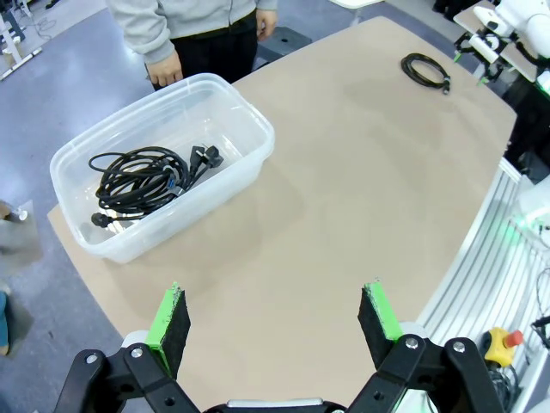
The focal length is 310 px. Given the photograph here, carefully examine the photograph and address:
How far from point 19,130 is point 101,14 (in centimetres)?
155.7

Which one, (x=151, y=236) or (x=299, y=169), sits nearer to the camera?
(x=151, y=236)

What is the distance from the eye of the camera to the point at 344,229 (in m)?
0.529

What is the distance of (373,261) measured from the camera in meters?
0.507

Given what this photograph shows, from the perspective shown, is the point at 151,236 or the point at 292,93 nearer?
the point at 151,236

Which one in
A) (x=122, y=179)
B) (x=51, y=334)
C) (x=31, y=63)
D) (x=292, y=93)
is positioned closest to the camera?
(x=122, y=179)

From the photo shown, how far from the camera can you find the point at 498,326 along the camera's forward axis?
618 millimetres

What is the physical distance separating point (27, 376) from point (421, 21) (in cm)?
430.8

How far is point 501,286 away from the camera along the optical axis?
2.190ft

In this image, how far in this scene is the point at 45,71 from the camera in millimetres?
1913

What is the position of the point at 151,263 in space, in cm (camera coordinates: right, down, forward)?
(-19.4, 8.2, 46.5)

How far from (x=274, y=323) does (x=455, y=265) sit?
0.510m

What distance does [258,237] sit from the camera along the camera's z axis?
1.663 ft

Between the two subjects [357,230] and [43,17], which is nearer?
[357,230]

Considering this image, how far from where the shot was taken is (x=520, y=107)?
1.447 meters

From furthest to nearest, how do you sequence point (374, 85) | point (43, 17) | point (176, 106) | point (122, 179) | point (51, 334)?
point (43, 17) → point (51, 334) → point (374, 85) → point (176, 106) → point (122, 179)

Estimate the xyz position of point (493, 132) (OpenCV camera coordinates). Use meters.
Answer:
(0.631, -0.230, 0.719)

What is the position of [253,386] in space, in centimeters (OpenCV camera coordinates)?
(-3.0, 25.0, 39.9)

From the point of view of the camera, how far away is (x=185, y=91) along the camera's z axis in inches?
19.81

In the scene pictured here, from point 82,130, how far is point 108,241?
1.730m

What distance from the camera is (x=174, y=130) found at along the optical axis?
21.94 inches

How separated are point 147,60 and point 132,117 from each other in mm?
348

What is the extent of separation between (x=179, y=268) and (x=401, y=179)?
45.4 centimetres
